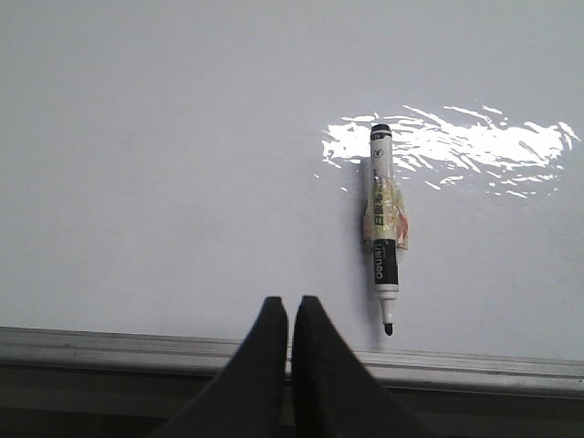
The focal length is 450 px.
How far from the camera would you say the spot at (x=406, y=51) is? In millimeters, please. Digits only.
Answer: 362
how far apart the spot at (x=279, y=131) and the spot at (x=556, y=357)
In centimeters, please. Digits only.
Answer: 23.6
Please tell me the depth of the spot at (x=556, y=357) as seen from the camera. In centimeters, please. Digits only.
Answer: 28.6
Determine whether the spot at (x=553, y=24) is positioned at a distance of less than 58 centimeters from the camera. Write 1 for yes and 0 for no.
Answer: 1
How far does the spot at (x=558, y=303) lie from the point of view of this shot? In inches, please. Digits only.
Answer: 11.7
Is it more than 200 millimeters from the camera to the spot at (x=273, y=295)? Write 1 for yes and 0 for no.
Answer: 1
